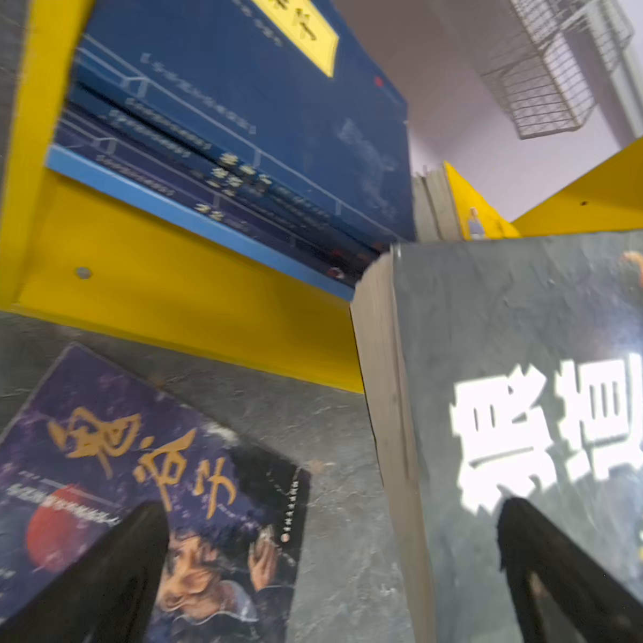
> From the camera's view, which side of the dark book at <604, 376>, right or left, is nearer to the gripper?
Left.
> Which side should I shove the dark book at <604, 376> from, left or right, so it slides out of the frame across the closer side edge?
Left.
